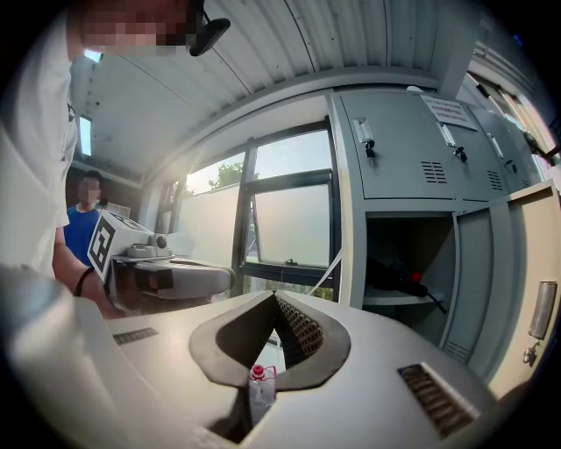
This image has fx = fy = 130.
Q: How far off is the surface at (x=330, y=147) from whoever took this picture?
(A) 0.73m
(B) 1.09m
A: (B) 1.09m
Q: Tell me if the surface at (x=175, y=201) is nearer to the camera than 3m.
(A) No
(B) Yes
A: (B) Yes
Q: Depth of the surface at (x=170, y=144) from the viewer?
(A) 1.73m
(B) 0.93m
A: (A) 1.73m
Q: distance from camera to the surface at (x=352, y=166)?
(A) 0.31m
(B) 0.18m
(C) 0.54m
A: (A) 0.31m
